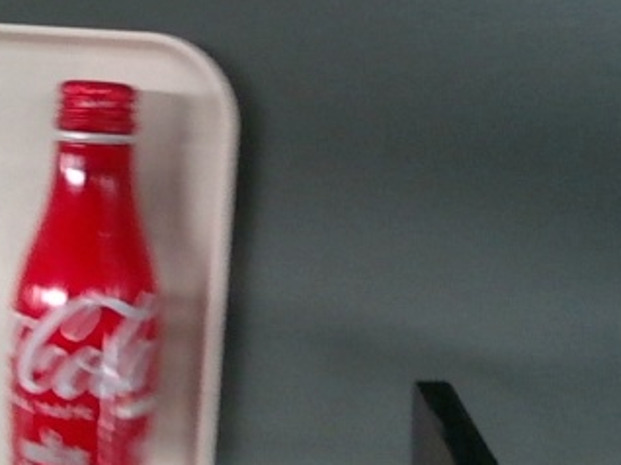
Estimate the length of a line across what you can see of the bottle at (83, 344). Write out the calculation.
True size ≈ 4.8 cm
Endpoints: (15, 341), (157, 348)
Size in the image = √((157 − 15)² + (348 − 341)²) = 142 px
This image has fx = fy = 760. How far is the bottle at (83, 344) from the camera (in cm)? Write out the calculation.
Depth = focal length × true size / size in the image = 760 × 4.8 / 142 = 25.7 cm
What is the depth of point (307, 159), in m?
0.289
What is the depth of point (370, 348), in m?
0.286
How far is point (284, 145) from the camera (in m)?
0.290
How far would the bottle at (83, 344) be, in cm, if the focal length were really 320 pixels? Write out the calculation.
Depth = focal length × true size / size in the image = 320 × 4.8 / 142 = 10.8 cm
